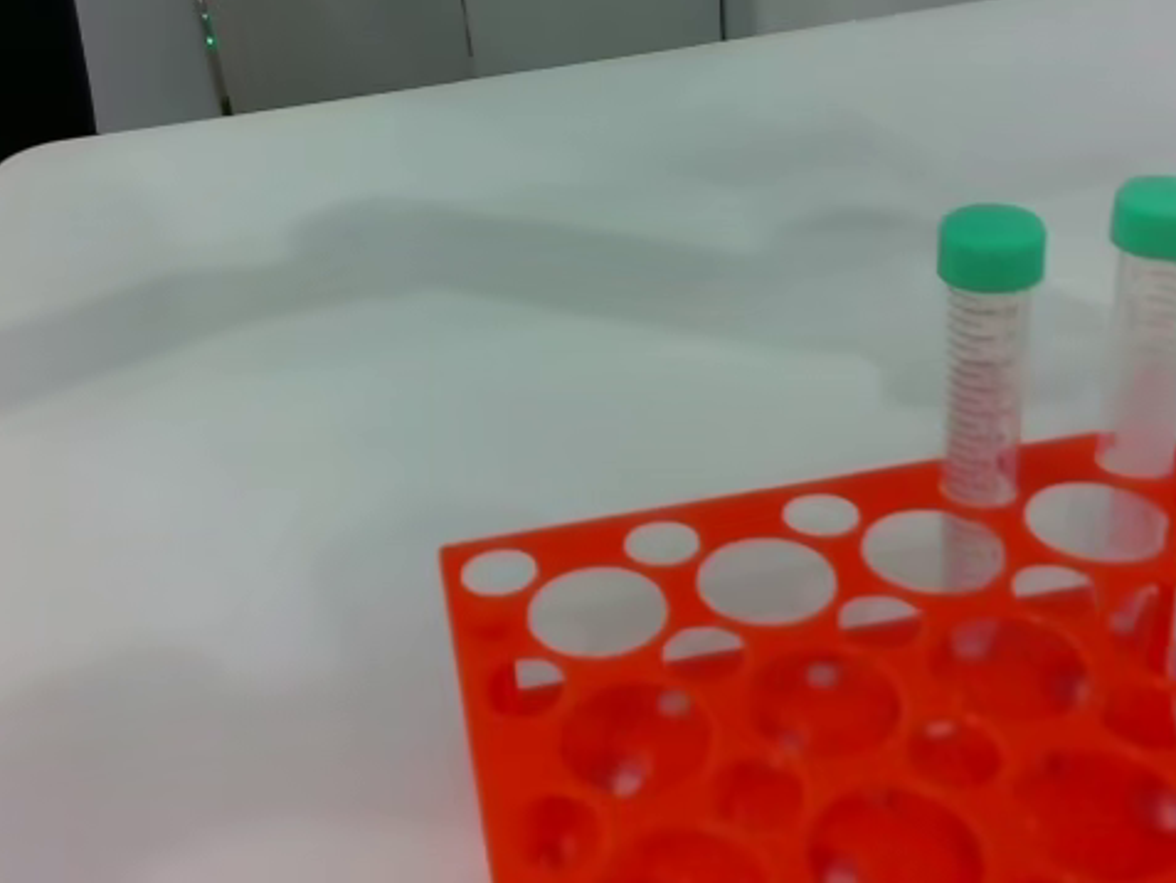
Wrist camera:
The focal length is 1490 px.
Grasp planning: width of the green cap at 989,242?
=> 20 millimeters
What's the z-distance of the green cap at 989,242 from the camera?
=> 305 millimeters
